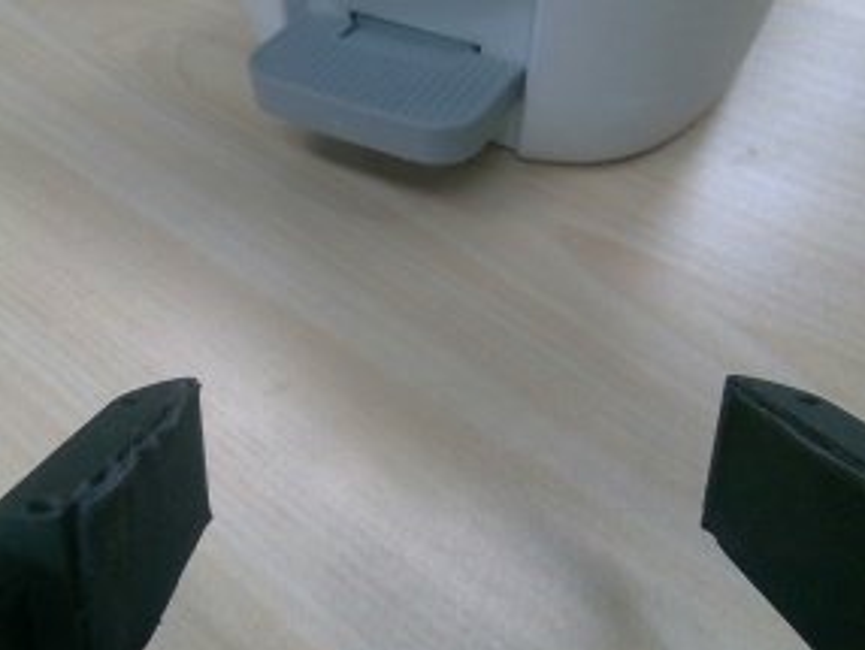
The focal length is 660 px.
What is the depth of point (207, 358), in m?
0.16
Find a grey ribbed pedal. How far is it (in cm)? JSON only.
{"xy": [388, 86], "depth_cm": 17.0}
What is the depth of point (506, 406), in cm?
15.0
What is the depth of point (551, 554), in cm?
13.0
